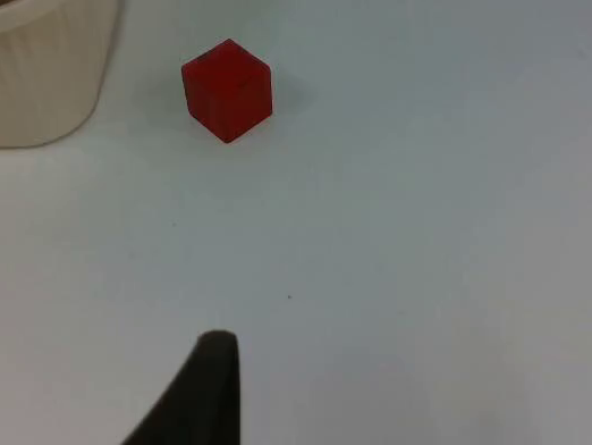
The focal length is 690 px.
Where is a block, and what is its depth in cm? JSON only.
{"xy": [227, 90], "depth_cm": 50.7}
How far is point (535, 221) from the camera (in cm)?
47.6
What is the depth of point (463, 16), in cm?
63.6
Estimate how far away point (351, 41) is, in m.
0.62
